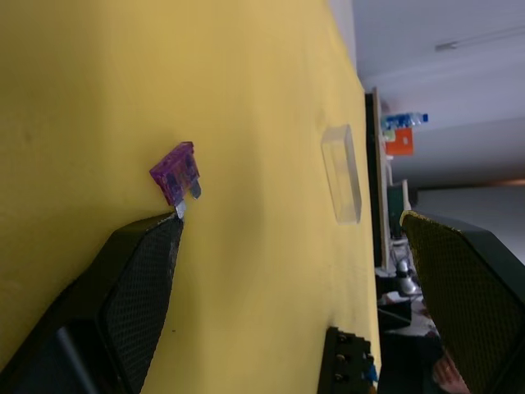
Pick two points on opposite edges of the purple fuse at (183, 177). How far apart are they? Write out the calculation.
Real size ~ 1.7 cm
Endpoints: (168, 153), (196, 198)
Apparent size = sqrt((196 - 168)**2 + (198 - 153)**2) = 53 px
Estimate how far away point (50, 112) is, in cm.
6.9
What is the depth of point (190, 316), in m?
0.099
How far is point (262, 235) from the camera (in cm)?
15.1
